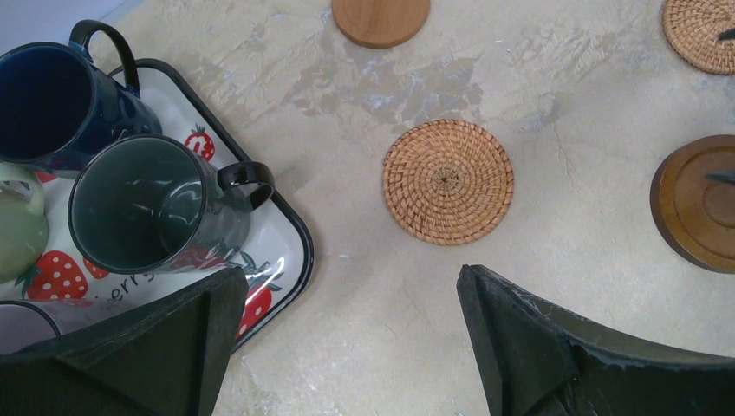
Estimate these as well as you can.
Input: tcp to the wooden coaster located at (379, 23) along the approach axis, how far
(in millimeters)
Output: About 271 mm.
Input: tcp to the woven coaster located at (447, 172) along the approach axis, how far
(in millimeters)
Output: About 151 mm.
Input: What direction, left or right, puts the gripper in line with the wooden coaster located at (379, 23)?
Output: Right.
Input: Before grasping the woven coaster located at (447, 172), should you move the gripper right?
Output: Yes.
